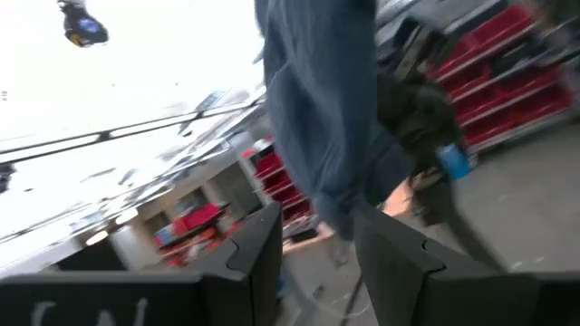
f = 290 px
**Range to the raised hat near <323, 127>?**
15.4 cm.

**Gripper aimed at the raised hat near <323, 127>, within 4 cm? Write 1 for yes and 0 for no.**
1

